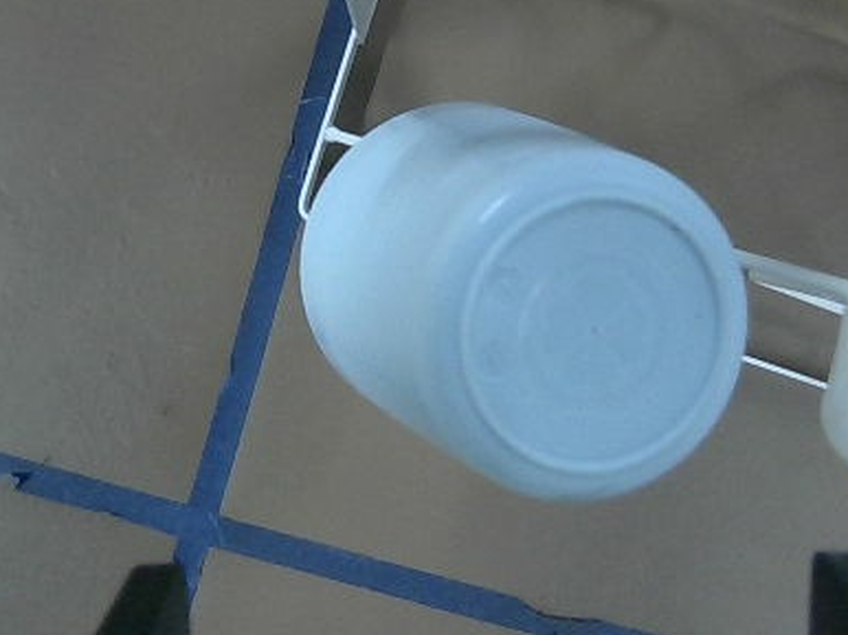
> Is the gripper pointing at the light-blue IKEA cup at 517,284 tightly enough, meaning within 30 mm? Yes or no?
No.
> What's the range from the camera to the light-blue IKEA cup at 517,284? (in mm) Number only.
160
